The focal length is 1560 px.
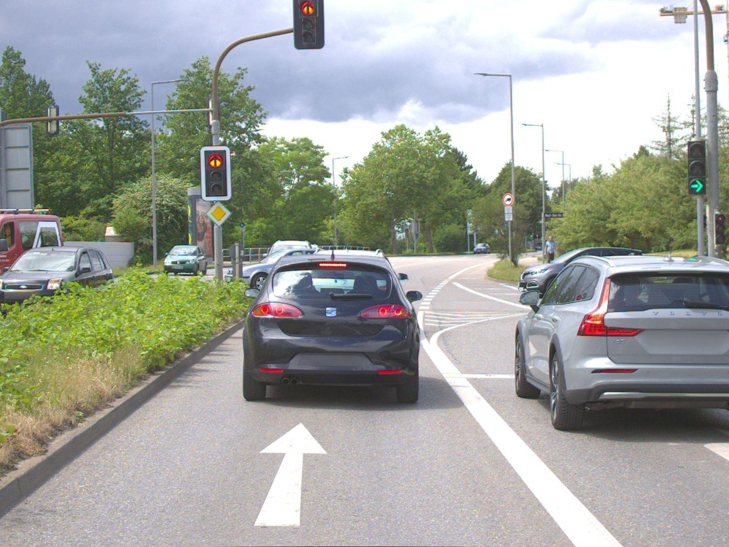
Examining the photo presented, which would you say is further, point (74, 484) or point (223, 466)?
point (223, 466)

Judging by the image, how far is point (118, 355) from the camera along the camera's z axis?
15137 millimetres

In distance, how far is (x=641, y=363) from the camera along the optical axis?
12090mm

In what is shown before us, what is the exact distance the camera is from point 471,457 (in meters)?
11.7

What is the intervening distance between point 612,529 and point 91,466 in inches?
153

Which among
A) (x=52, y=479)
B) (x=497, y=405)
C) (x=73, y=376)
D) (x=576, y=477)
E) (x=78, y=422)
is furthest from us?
(x=497, y=405)

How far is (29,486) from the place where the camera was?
30.3 ft

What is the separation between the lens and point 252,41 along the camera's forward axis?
108 ft

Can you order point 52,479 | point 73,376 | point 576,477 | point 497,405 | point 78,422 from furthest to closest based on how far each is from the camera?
point 497,405 > point 73,376 > point 78,422 > point 576,477 > point 52,479

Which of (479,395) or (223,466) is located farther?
(479,395)

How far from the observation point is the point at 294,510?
9.26 metres

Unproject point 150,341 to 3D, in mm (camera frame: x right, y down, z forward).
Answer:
(-2450, 768, 17824)

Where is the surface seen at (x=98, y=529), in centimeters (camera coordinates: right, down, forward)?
(-147, 140, 858)

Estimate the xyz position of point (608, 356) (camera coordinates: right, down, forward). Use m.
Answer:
(1.89, 0.64, 12.16)

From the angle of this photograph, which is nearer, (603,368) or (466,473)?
(466,473)

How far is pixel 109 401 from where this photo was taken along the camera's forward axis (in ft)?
43.4

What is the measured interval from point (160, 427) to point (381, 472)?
9.79 ft

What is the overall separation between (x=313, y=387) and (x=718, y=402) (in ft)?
13.3

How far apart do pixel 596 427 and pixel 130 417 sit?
13.0ft

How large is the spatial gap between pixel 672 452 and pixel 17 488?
536cm

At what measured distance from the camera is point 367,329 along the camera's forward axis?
572 inches

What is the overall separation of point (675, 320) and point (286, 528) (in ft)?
14.9

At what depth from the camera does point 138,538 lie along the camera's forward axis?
840 cm
